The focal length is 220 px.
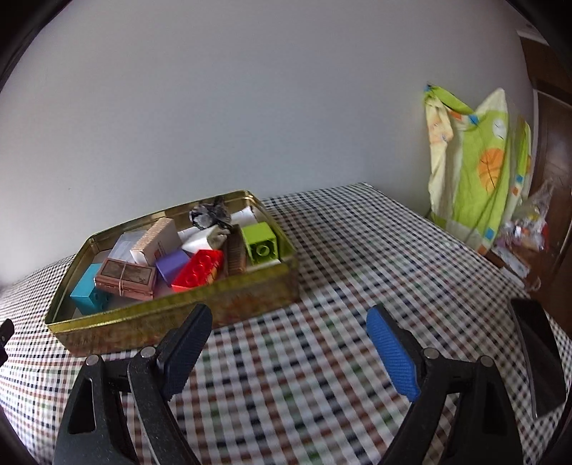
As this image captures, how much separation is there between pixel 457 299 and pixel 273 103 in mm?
402

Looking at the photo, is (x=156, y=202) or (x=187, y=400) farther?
(x=156, y=202)

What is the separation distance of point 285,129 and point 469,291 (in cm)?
38.6

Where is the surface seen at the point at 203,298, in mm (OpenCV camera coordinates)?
(-64, 40, 156)

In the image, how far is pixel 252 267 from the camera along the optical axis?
0.243 meters

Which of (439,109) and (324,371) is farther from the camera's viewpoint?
(439,109)

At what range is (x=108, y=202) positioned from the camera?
303 millimetres

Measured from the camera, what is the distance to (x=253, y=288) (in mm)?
171

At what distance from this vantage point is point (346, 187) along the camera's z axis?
0.458 metres

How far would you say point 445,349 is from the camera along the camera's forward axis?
13.9 cm

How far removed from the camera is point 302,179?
1.421ft

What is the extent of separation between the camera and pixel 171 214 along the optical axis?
298mm

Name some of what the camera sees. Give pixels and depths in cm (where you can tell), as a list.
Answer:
- tin [178, 314]: 15.5 cm
- green brick [260, 243]: 23.7 cm
- purple block [171, 266]: 21.9 cm
- copper box [127, 277]: 18.9 cm
- red brick [198, 268]: 21.6 cm
- green patterned cloth [479, 171]

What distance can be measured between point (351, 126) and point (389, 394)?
0.465 meters

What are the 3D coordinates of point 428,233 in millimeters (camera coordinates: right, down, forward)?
(219, -20, 291)

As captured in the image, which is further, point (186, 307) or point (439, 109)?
point (439, 109)

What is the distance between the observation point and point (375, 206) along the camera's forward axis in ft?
1.222

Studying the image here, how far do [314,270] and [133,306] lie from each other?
0.184 metres
